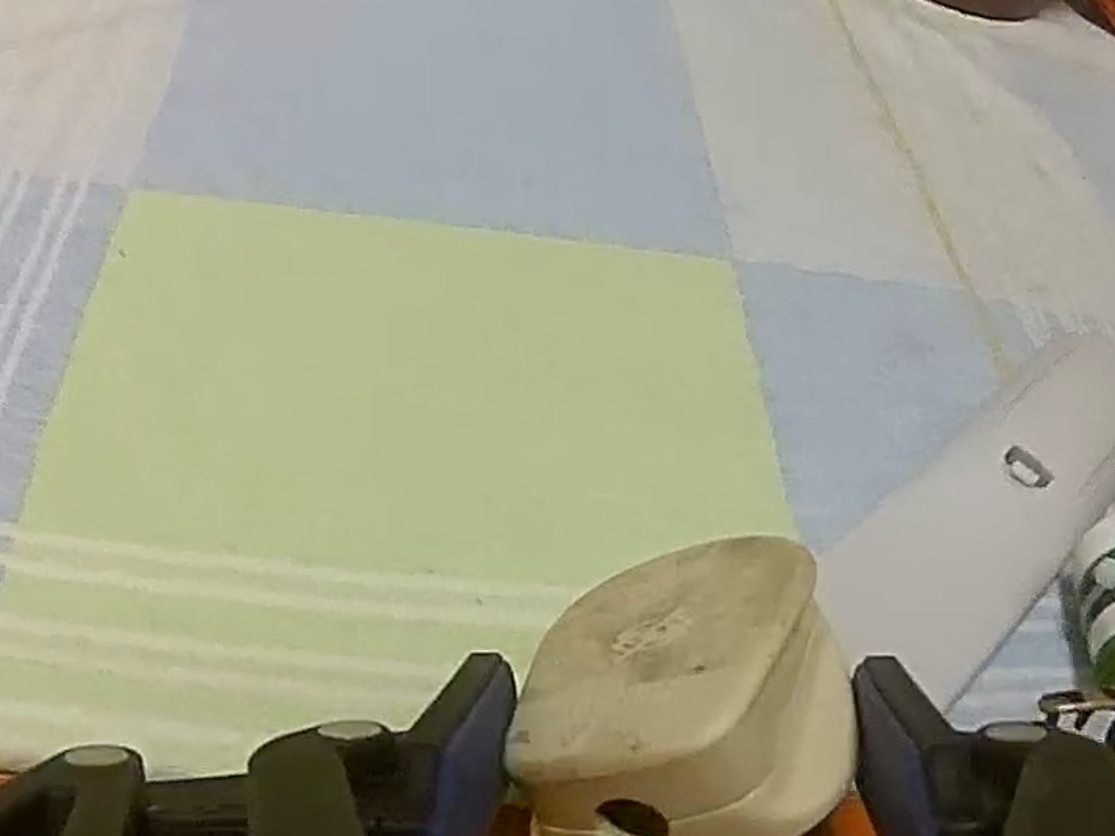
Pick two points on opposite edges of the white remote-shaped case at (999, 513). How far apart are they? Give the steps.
True size ≈ 3.6 cm
Edge pixels: (944, 449), (1054, 576)
Apparent size = sqrt((1054 - 944)^2 + (576 - 449)^2) = 168 px
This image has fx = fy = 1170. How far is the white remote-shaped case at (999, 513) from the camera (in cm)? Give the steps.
Distance = focal length * true size / apparent size = 1170 * 3.6 / 168 = 25.1 cm
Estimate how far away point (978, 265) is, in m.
0.325
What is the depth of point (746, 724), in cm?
12.9
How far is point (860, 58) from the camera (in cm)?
39.4
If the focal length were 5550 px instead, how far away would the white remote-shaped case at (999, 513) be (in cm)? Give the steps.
Distance = focal length * true size / apparent size = 5550 * 3.6 / 168 = 118.9 cm
